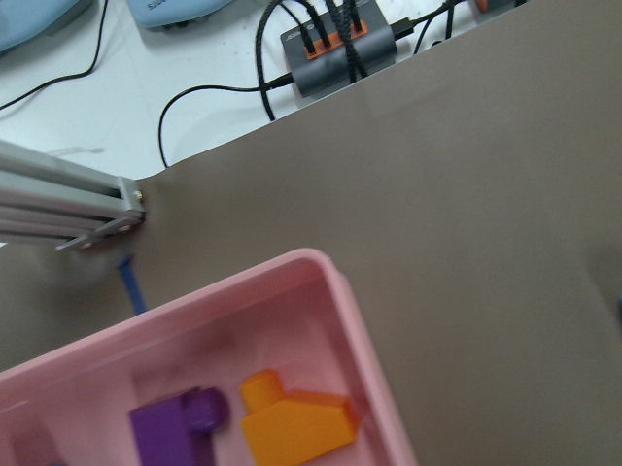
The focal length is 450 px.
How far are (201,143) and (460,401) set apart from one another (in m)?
0.33

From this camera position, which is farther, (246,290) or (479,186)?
(479,186)

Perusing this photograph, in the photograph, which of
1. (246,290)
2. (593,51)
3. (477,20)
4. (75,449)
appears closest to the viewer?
(246,290)

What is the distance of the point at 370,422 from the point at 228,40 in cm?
37.7

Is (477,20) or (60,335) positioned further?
(477,20)

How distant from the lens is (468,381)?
0.931 feet

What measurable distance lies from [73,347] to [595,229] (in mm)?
307

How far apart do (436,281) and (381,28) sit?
234 mm

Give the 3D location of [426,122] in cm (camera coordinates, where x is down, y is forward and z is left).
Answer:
(-7.4, 30.4, -7.7)

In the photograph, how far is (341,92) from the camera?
0.32 meters

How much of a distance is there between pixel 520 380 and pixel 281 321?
157 mm

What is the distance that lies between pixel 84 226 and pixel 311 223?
155 mm

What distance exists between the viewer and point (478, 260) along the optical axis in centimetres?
28.9

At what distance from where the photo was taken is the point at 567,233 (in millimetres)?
280

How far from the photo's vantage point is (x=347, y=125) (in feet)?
1.03

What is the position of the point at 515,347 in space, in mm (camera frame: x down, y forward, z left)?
(72, 280, -127)

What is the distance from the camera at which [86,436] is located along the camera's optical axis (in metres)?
0.33

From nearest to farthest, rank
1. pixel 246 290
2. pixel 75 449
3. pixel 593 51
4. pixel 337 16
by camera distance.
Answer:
pixel 246 290
pixel 593 51
pixel 75 449
pixel 337 16

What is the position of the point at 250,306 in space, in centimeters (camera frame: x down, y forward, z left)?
(5.3, 31.6, 4.4)

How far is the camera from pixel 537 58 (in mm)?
292

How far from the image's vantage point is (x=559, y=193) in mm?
283

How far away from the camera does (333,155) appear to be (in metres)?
0.31

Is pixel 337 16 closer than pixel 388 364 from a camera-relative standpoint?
No
